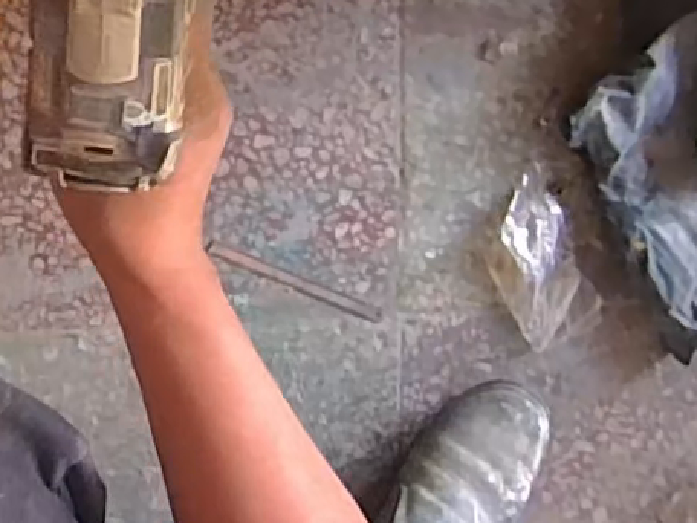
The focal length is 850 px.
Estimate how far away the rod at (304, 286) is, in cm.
68.4
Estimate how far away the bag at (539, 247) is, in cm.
68.6
